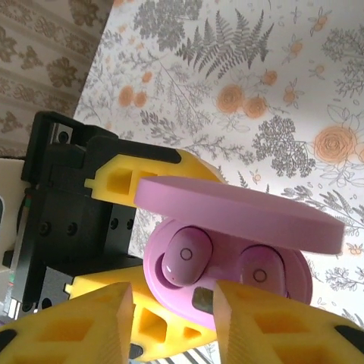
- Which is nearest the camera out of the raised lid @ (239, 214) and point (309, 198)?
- Going with the raised lid @ (239, 214).
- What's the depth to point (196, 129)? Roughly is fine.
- It's about 43 centimeters away.
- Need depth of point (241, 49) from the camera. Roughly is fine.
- Looks like 40 centimeters.
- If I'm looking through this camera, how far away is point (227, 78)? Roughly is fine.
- Point (227, 78) sits about 41 centimeters away.
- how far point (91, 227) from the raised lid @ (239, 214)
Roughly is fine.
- Roughly 10 centimeters.
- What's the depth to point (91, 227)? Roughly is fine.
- It's about 15 centimeters away.
